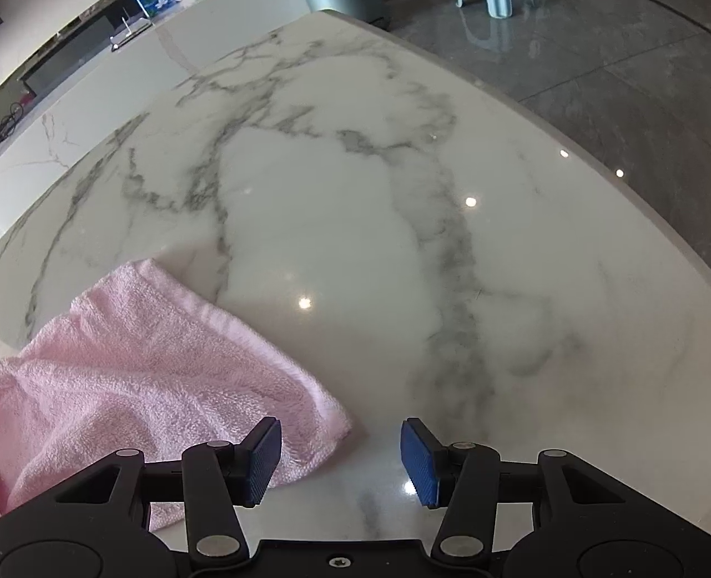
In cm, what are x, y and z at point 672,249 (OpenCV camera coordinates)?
(16.2, -2.5, 16.8)

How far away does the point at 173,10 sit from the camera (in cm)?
105.5

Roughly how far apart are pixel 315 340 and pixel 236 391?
0.149ft

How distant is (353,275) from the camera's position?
0.206 m

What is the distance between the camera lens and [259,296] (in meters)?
0.215

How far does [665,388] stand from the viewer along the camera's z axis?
137 mm

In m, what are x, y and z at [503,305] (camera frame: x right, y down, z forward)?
(0.066, 0.006, 0.177)

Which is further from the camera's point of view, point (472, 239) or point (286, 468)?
point (472, 239)

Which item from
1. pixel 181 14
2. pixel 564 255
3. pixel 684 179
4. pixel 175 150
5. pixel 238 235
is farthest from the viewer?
pixel 181 14

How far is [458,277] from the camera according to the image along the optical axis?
0.624 feet

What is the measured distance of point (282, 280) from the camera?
8.50 inches

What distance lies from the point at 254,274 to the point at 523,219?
0.474ft

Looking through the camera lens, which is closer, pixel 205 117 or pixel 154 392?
pixel 154 392

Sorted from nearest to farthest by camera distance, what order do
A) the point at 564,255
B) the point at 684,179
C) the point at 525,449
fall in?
1. the point at 525,449
2. the point at 564,255
3. the point at 684,179

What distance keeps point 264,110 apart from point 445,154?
16.0 centimetres

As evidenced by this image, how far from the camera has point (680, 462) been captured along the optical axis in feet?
0.396

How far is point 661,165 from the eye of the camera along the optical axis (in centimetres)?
65.0

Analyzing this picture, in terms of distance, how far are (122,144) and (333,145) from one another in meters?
0.259

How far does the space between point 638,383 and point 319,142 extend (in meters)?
0.232

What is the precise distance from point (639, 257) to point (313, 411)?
17.1 cm

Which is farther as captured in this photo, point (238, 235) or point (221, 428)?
point (238, 235)

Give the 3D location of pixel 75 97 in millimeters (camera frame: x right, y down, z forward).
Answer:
(-891, -652, 1022)

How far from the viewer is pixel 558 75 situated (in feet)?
2.771
